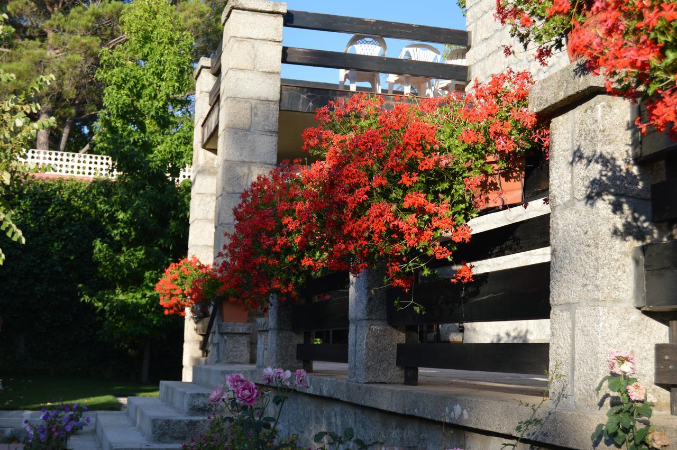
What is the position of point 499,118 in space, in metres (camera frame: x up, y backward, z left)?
(0.50, -3.43, -0.76)

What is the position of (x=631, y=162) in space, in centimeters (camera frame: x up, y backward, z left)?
(23, -267, -108)

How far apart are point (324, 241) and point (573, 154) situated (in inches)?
75.3

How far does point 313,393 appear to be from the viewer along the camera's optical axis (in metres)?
5.09

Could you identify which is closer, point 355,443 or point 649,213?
point 649,213

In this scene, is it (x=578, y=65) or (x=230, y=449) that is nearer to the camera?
(x=578, y=65)

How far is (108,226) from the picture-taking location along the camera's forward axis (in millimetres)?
15570

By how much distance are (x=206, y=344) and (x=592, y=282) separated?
827cm

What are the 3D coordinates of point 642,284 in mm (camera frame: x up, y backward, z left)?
(-213, -2574, -1083)

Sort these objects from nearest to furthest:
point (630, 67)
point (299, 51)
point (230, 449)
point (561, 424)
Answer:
point (630, 67)
point (561, 424)
point (230, 449)
point (299, 51)

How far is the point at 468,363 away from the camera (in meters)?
3.58

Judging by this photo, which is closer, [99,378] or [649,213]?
[649,213]

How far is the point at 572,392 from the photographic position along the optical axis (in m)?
2.70

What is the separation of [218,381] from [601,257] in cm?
515

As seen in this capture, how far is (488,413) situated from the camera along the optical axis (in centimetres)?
303

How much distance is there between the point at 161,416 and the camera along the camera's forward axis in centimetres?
647

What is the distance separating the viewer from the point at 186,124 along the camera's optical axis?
53.2ft

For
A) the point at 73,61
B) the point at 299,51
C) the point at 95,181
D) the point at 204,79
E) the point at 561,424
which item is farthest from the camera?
the point at 73,61

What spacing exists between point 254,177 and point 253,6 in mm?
2176

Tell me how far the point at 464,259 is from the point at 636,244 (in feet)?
4.38

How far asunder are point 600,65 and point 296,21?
25.8ft

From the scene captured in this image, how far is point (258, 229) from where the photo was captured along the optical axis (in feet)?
18.7

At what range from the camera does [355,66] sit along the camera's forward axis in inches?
374
